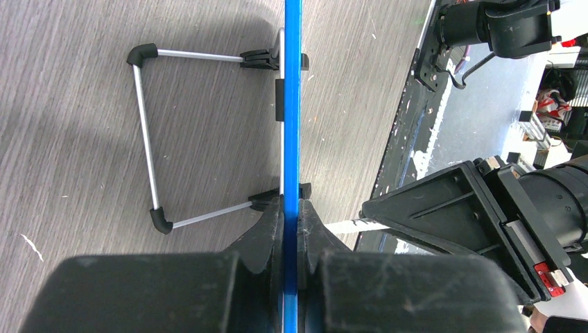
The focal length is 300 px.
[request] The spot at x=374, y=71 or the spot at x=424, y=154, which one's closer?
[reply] The spot at x=374, y=71
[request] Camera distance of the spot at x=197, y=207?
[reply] 29.2 centimetres
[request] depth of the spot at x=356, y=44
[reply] 38.2 centimetres
